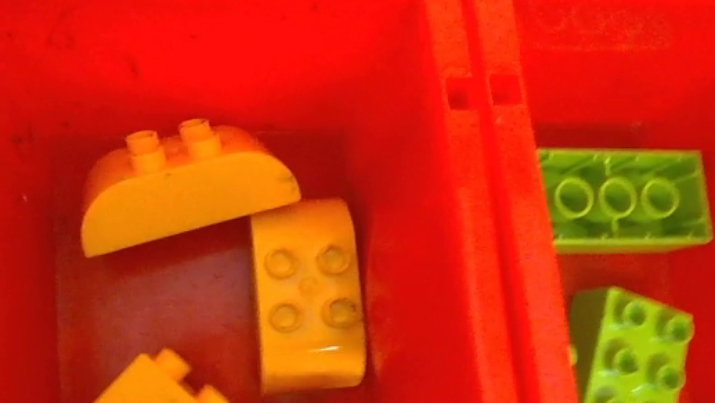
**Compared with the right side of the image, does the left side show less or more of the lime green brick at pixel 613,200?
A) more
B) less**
B) less

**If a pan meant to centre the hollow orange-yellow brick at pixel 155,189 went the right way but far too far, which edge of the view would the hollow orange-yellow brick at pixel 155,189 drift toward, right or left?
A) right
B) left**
A) right

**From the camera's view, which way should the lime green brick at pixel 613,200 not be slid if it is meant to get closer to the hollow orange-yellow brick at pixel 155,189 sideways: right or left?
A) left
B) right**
B) right

